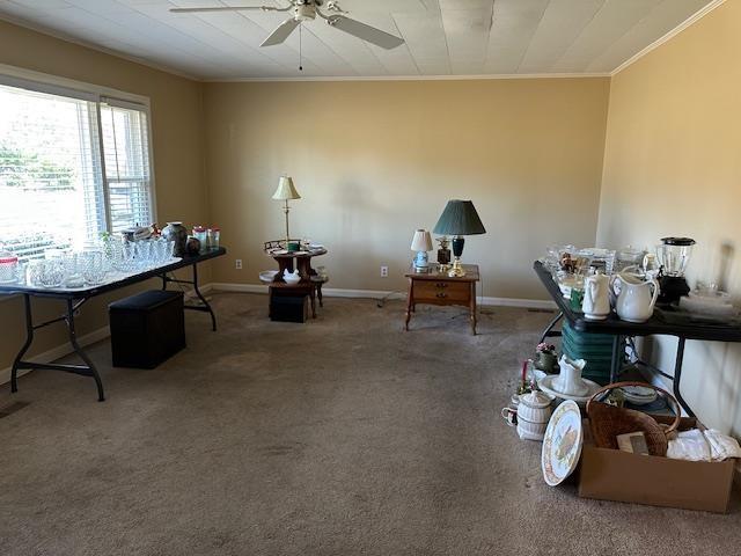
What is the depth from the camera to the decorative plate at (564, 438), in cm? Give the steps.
Edge pixels: (569, 400), (556, 486)
True size across the view ≈ 38.9 cm
Apparent size = √((569 − 556)² + (486 − 400)²) = 87 px
Focal length ≈ 530 px
Distance from the camera = focal length × true size ÷ apparent size = 530 × 38.9 ÷ 87 = 237.0 cm
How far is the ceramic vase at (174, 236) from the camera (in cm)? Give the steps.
Edge pixels: (176, 221), (176, 256)
True size across the view ≈ 27.4 cm
Apparent size = 256 − 221 = 35 px
Distance from the camera = focal length × true size ÷ apparent size = 530 × 27.4 ÷ 35 = 414.9 cm
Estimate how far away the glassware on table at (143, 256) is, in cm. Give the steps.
Edge pixels: (142, 240), (142, 268)
True size across the view ≈ 20.3 cm
Apparent size = 268 − 240 = 28 px
Distance from the camera = focal length × true size ÷ apparent size = 530 × 20.3 ÷ 28 = 384.2 cm
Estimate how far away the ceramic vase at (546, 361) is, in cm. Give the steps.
Edge pixels: (535, 362), (557, 362)
True size across the view ≈ 14.3 cm
Apparent size = 557 − 535 = 22 px
Distance from the camera = focal length × true size ÷ apparent size = 530 × 14.3 ÷ 22 = 344.5 cm
